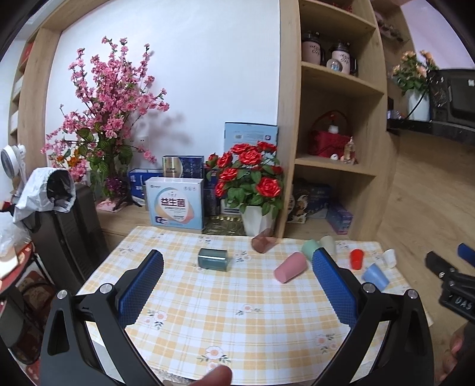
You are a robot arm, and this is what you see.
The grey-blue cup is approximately 0.10 m in width.
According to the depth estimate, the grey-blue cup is 0.56 m from the camera.
